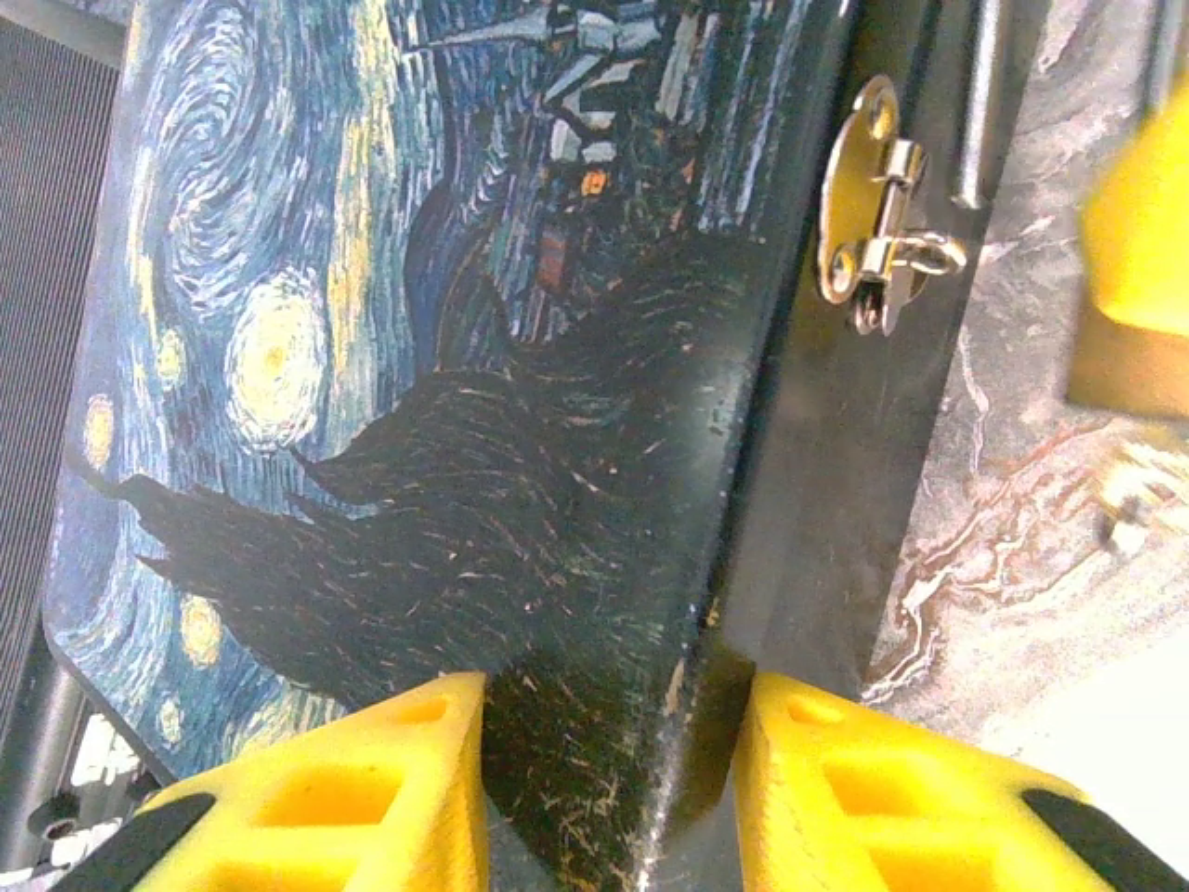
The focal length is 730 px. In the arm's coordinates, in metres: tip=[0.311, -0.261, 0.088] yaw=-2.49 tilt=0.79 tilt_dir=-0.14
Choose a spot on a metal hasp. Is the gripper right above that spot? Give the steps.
Metal hasp: at (877, 261)
Going straight down, the gripper lands at: (613, 721)
Offset right in the image: about 0.035 m
Offset up in the image: about 0.053 m
Image right, in the arm's axes = (cos(yaw), sin(yaw)) = (cos(-2.49), sin(-2.49)) = (-0.795, -0.606)
Image up, in the arm's axes = (-sin(yaw), cos(yaw)) = (0.606, -0.795)
Move = offset right * image right + offset up * image up = 0.035 * (-0.795, -0.606) + 0.053 * (0.606, -0.795) = (0.004, -0.063) m
Goal = tip + move = (0.311, -0.261) + (0.004, -0.063) = (0.315, -0.324) m
Length of the move = sqrt(0.004^2 + (-0.063)^2) = 0.063 m
Lined up (within 0.02 m)? 0.063 >= 0.02, so no
